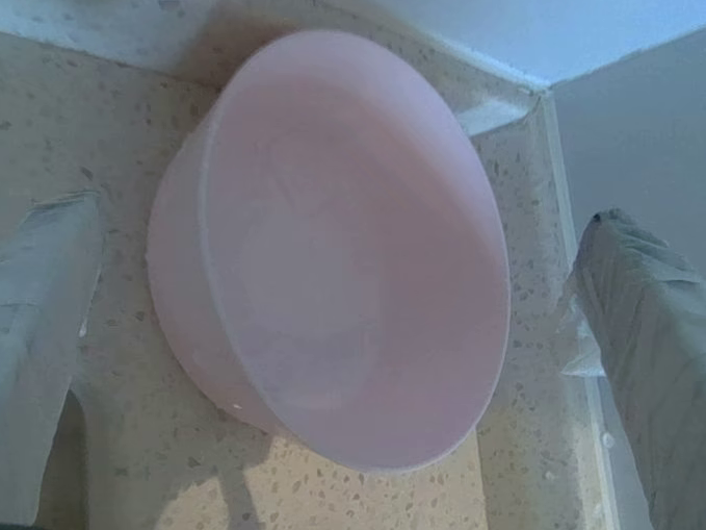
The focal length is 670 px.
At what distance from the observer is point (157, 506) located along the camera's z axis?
18.6 cm

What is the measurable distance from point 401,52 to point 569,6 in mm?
60

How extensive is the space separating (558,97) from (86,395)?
0.760 feet

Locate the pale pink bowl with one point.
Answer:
(338, 247)

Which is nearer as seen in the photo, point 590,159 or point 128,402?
point 128,402

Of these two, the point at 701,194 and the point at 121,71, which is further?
the point at 701,194

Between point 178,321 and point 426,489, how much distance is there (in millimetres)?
139

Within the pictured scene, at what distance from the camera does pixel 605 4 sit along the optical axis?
243 millimetres

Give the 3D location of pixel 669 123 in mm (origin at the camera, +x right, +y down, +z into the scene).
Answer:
(120, -55, 273)

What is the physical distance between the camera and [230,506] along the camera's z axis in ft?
0.666

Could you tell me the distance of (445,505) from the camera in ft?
0.912

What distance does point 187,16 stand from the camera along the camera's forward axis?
0.182 meters

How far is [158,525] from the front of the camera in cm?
18.5

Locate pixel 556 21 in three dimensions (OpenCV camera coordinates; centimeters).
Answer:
(7.2, -8.7, 24.8)

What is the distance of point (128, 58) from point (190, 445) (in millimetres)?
117

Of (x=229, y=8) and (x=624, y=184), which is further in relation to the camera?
(x=624, y=184)

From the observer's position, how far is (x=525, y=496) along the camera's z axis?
288mm

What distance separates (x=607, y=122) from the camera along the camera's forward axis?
289 millimetres
